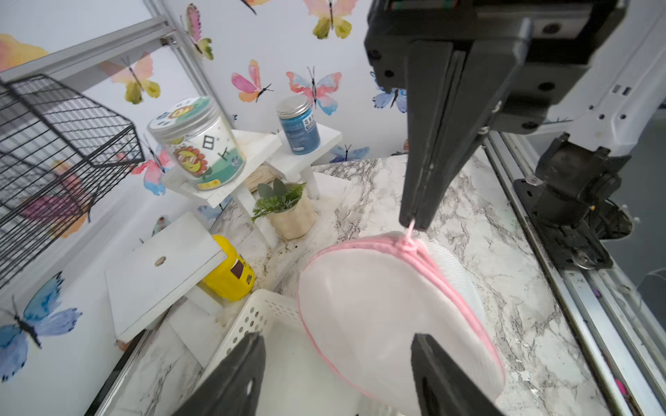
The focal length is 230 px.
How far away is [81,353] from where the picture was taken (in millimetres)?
401

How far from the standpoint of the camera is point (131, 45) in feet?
1.52

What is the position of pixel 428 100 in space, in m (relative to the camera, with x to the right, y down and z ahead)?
(0.039, -0.044, 0.098)

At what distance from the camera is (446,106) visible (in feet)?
0.32

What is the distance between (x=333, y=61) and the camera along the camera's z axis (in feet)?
1.91

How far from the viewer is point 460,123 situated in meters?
0.09

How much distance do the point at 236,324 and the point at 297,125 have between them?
324 mm

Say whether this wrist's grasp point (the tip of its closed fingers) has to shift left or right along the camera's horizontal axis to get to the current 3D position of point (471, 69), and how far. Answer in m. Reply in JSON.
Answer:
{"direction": "right", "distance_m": 0.053}

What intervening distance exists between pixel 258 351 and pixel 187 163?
27.7cm

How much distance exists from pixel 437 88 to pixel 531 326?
15.43 inches

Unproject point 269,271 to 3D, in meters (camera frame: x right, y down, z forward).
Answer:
(-0.137, 0.116, 0.481)

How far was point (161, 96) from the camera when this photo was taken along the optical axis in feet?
1.78

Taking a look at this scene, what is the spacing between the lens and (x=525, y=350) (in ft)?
1.04

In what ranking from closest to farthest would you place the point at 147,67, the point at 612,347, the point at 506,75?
1. the point at 506,75
2. the point at 612,347
3. the point at 147,67

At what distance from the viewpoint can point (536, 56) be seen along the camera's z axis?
0.09 m

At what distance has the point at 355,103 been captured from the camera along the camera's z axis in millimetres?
644

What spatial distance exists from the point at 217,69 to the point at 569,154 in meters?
0.77

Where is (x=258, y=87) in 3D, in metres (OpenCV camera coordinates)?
(-0.216, -0.324, 0.646)

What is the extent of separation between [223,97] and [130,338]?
60.2 centimetres

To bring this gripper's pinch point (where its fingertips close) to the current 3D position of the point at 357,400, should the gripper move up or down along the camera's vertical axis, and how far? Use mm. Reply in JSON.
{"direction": "down", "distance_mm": 188}

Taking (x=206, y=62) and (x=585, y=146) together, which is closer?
(x=585, y=146)

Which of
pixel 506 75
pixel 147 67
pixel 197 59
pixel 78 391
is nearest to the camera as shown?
pixel 506 75

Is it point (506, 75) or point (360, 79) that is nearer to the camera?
point (506, 75)

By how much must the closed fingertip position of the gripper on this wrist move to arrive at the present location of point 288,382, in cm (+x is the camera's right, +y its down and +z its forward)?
(-7.1, 18.8, 25.4)

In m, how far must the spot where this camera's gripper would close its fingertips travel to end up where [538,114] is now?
0.14

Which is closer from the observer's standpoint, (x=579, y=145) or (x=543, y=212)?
(x=579, y=145)

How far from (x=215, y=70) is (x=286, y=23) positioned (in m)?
0.23
